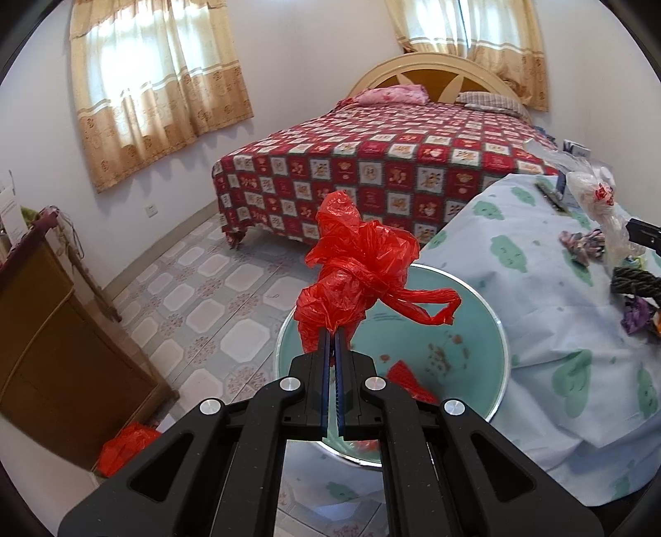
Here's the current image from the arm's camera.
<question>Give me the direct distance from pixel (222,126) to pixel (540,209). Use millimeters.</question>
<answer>~2264 millimeters.</answer>
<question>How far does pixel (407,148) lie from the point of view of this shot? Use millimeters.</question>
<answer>~683 millimeters.</answer>
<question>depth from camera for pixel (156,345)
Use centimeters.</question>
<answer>~102.2 centimeters.</answer>
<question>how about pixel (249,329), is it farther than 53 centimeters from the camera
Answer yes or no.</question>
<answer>Yes.</answer>
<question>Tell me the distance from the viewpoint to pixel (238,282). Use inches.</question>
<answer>~50.7 inches.</answer>
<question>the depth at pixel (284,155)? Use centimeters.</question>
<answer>~90.0 centimeters.</answer>
